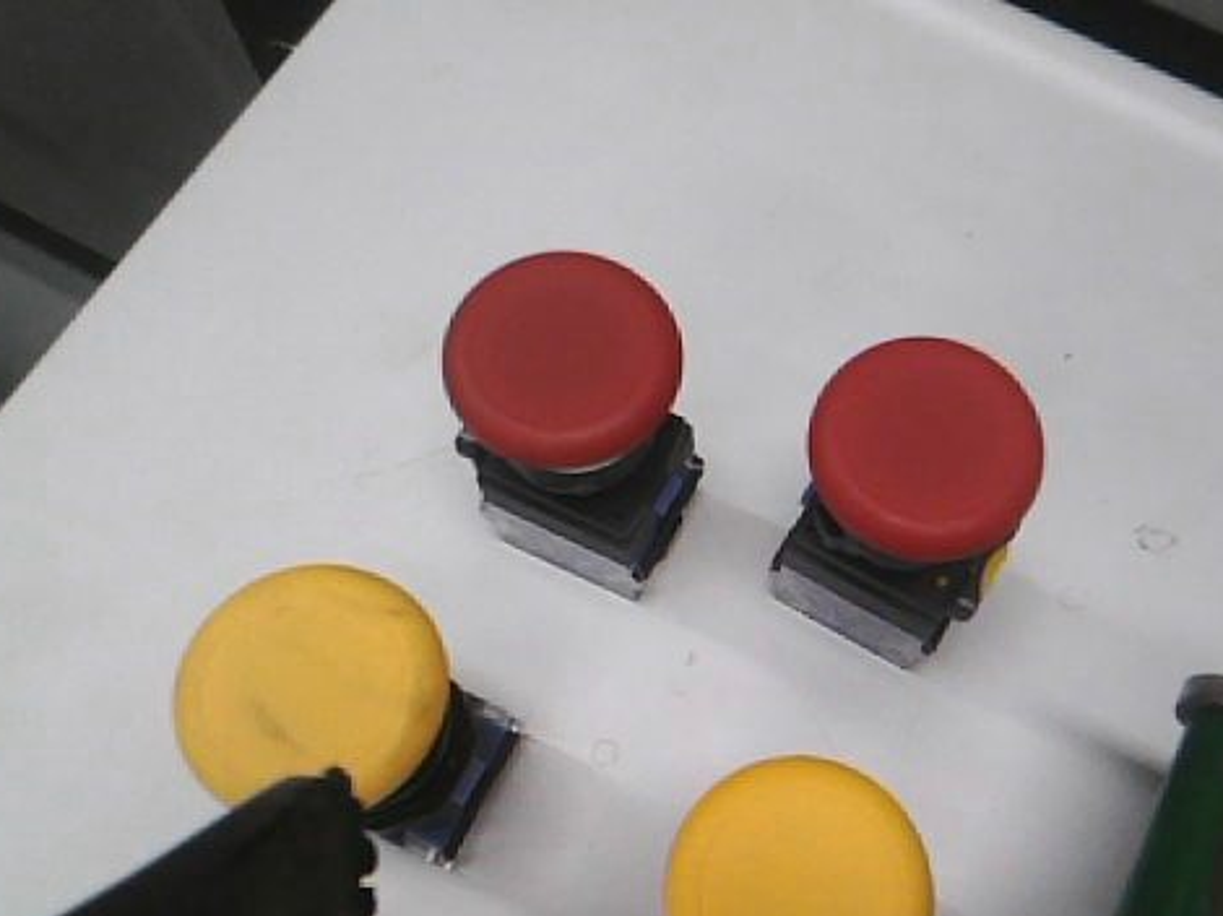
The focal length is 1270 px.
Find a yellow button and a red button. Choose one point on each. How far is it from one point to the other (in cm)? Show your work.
Yellow button: at (800, 865), depth ~ 18.0 cm
Red button: at (563, 344), depth ~ 20.4 cm
Offset in the image plane ~ 8.6 cm
Depth offset = 20.4 - 18.0 = 2.4 cm
Distance = sqrt(offset in the image plane**2 + depth offset**2) = sqrt(8.6**2 + 2.4**2) = 8.9 cm
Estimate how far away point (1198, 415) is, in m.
0.290
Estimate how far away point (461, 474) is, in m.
0.274
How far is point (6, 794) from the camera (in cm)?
24.6
